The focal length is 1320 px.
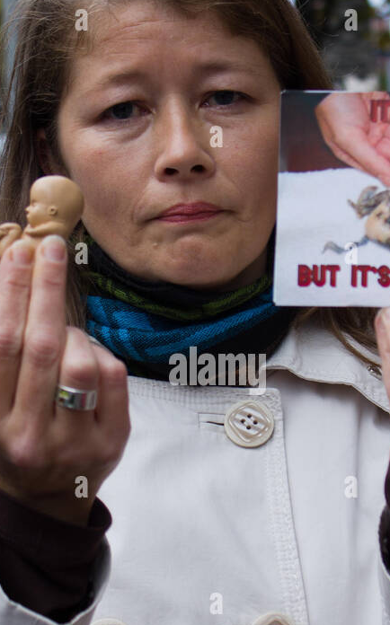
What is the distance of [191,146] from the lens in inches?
62.1

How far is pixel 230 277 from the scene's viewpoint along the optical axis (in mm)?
1668

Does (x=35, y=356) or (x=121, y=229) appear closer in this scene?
(x=35, y=356)

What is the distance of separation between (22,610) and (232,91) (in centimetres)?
72

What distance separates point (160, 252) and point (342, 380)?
30 cm

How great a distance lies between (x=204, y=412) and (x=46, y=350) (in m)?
0.52

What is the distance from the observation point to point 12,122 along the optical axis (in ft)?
6.26

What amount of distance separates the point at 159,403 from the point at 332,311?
0.92ft

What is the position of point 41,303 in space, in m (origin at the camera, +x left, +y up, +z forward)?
(0.14, 0.01, 1.22)

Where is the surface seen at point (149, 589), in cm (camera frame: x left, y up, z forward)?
(5, -33, 156)

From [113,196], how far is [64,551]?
0.54 metres

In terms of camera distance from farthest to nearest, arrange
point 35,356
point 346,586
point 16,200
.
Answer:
point 16,200 → point 346,586 → point 35,356

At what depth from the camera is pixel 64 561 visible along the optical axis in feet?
4.19

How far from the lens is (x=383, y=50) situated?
1476 centimetres

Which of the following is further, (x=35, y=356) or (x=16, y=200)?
(x=16, y=200)

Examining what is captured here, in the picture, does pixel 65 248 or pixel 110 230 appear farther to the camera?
pixel 110 230

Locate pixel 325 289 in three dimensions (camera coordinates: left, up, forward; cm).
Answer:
(-14, 3, 147)

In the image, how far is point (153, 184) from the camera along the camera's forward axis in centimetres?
162

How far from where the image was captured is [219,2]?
1.72 meters

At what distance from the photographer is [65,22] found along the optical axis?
71.5 inches

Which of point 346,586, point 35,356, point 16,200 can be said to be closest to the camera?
point 35,356

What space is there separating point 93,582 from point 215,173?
0.54 m

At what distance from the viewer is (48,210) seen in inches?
52.0
